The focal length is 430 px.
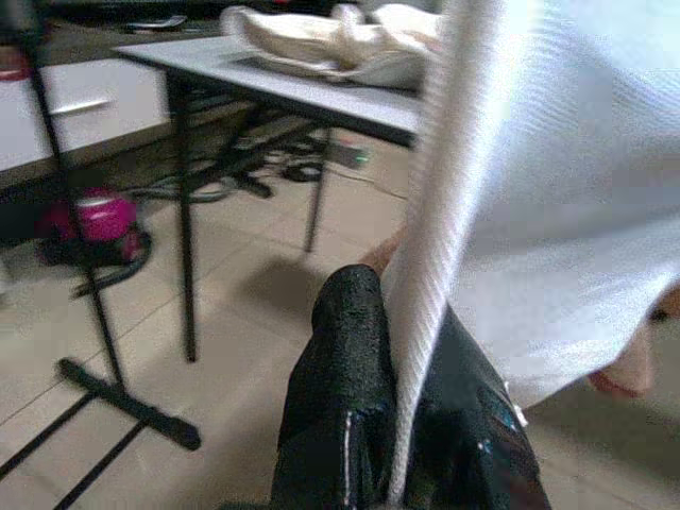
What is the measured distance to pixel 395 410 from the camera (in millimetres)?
60

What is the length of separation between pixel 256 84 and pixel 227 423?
0.68 meters

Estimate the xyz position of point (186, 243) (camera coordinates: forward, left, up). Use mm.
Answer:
(843, 302, 27)

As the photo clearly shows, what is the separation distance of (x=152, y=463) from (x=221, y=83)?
0.71 meters

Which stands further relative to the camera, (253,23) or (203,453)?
(203,453)

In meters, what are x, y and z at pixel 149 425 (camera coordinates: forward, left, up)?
(0.871, 0.388, -0.339)

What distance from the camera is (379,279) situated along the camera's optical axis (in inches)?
3.34

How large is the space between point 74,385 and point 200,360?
0.26 m

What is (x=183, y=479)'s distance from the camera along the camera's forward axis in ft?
2.70

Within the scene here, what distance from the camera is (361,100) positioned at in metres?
0.59

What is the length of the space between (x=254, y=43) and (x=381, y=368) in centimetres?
68.8

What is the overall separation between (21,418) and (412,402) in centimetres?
106.3

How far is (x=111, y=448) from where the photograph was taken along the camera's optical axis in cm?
84.0

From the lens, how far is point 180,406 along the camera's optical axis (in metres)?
0.92

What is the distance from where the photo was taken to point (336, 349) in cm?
6.4

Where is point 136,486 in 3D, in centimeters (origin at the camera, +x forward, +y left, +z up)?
(80.6, 38.2, -42.6)

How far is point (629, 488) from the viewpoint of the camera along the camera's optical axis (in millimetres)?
890

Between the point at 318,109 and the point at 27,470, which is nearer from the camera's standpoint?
the point at 318,109

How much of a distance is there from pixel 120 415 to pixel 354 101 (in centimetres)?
77.4

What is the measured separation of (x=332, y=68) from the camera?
642mm
